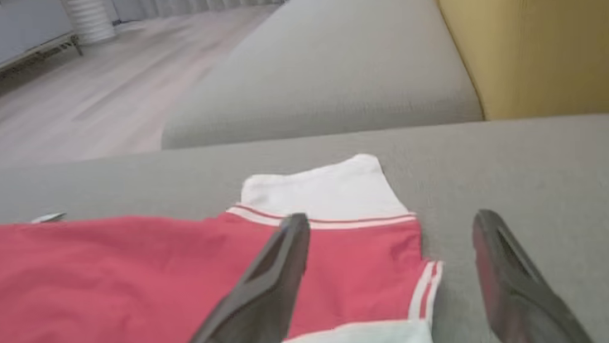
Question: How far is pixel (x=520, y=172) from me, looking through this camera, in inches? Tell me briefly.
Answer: Pixel (x=520, y=172) sits about 13.6 inches away.

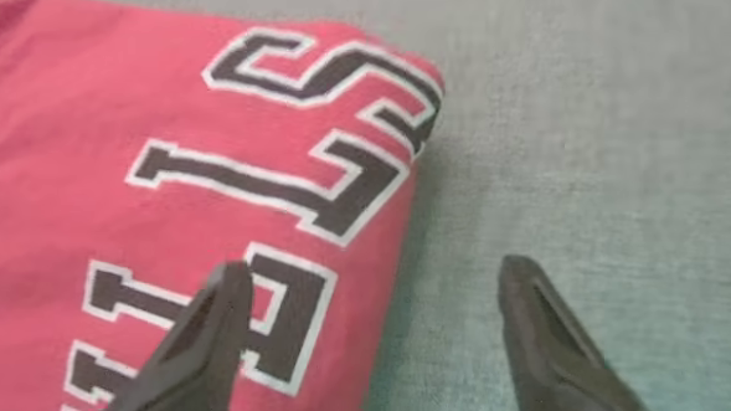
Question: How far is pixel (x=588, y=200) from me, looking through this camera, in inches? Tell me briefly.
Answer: Pixel (x=588, y=200) sits about 6.1 inches away.

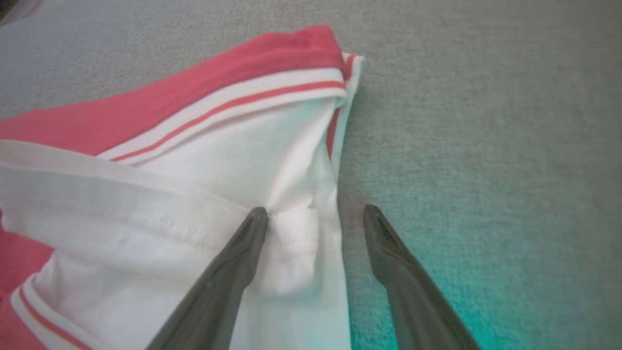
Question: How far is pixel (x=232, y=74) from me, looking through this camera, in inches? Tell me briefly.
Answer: Pixel (x=232, y=74) sits about 4.3 inches away.

